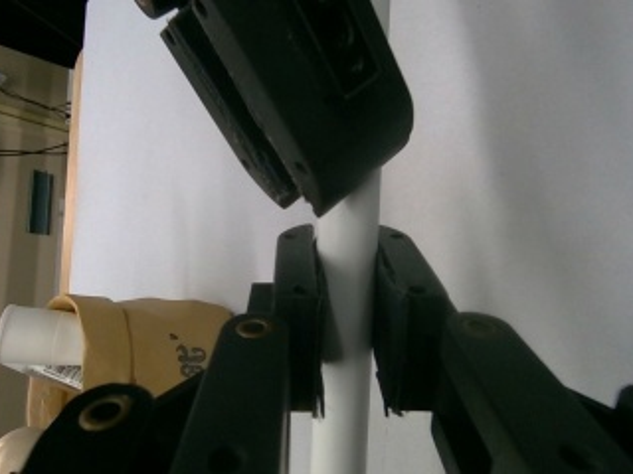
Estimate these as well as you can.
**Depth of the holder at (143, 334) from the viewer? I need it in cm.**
17.7cm

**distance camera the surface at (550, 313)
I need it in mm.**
126mm

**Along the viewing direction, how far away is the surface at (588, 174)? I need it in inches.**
4.9in

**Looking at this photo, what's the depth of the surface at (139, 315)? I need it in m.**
0.183m

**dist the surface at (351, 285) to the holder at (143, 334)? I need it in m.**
0.129m

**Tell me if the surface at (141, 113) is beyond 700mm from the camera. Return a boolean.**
false

